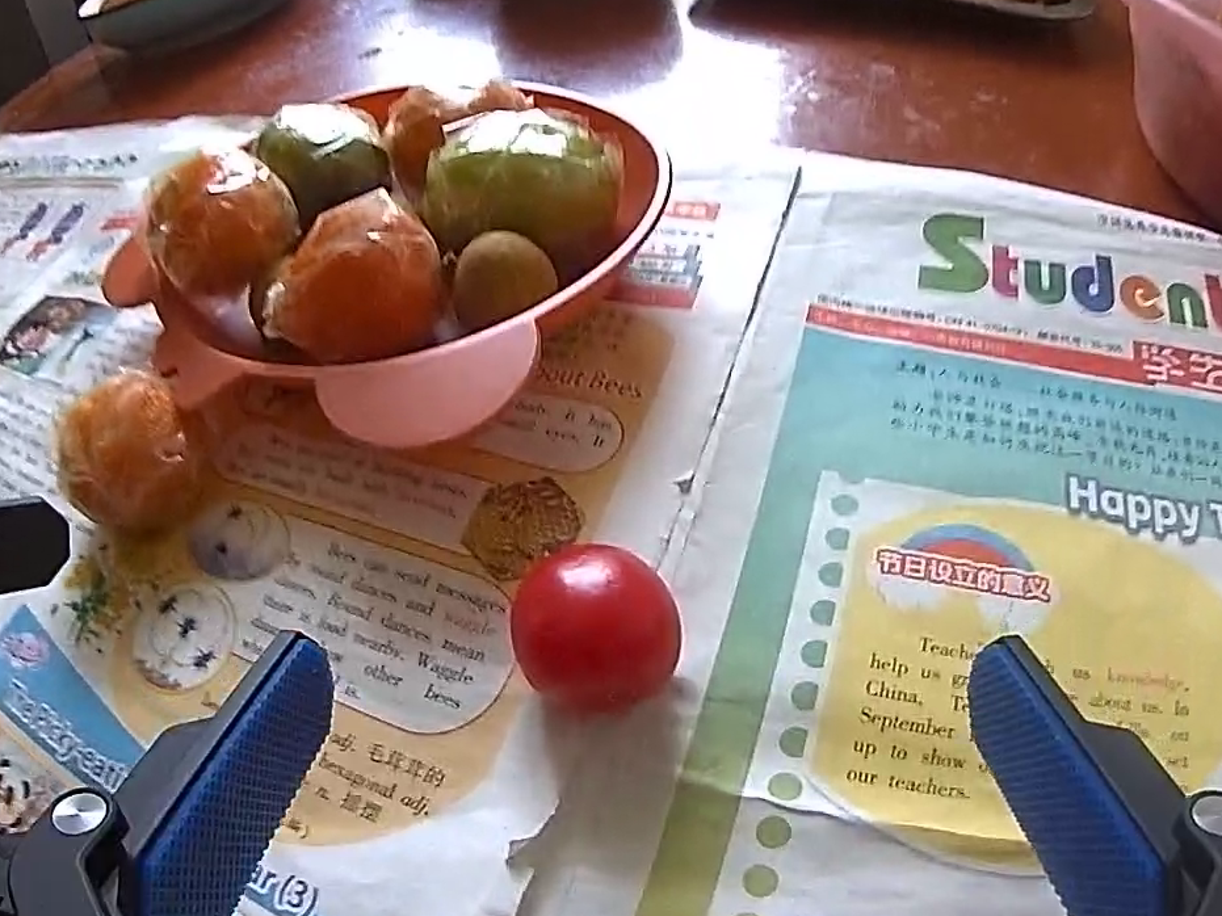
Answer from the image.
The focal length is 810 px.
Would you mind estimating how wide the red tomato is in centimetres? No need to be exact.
3 centimeters
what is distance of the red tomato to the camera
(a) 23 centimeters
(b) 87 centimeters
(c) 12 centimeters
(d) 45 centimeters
c
